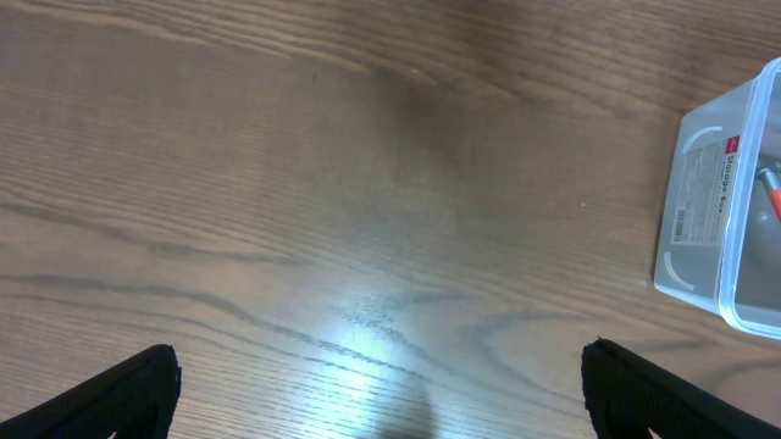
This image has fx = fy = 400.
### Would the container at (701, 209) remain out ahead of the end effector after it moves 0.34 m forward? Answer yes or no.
no

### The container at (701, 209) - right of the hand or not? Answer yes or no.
yes

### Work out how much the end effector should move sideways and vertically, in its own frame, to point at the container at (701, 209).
right by 0.225 m, then down by 0.046 m

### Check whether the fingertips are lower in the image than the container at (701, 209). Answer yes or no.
yes

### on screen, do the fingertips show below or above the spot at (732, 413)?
above

